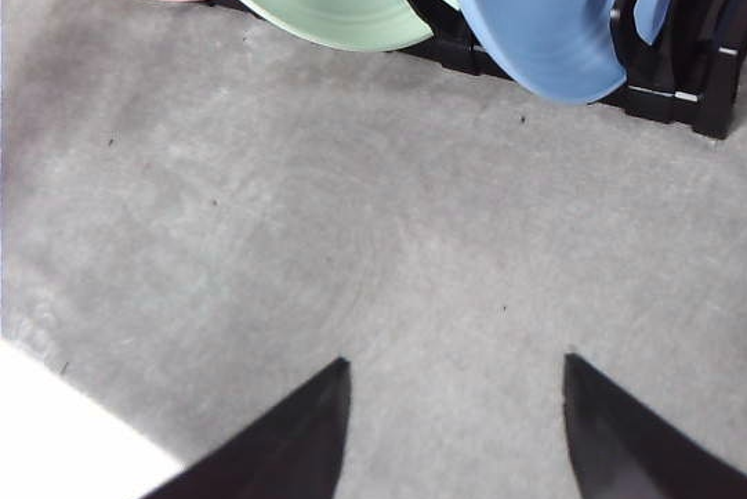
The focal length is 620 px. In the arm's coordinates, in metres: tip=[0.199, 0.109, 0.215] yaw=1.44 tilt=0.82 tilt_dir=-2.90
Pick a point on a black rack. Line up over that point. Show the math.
Black rack: pixel (682, 78)
Where the gripper would land: (600, 435)
Gap right in the picture ≈ 0.055 m
Gap up in the picture ≈ 0.166 m
Picture right, in the arm's axes = (cos(yaw), sin(yaw)) = (cos(1.44), sin(1.44)) = (0.130, 0.991)
Picture up, in the arm's axes = (-sin(yaw), cos(yaw)) = (-0.991, 0.130)
Move = gap right × picture right + gap up × picture up = 0.055 × (0.130, 0.991) + 0.166 × (-0.991, 0.130) = (-0.157, 0.076) m
Goal = tip + move = (0.199, 0.109) + (-0.157, 0.076) = (0.042, 0.185) m
Length of the move = √((-0.157)² + 0.076²) = 0.174 m
Lined up before moving (within 0.02 m)? 0.174 ≥ 0.02, so no
